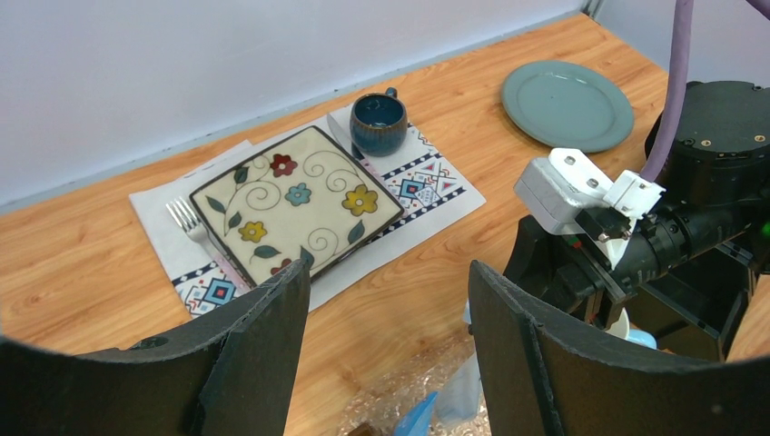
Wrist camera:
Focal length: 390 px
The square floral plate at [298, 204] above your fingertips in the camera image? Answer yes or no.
Yes
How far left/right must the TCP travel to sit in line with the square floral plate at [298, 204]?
12.7 cm to the left
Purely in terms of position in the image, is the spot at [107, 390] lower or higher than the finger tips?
Lower
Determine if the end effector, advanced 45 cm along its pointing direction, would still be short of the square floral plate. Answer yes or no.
No
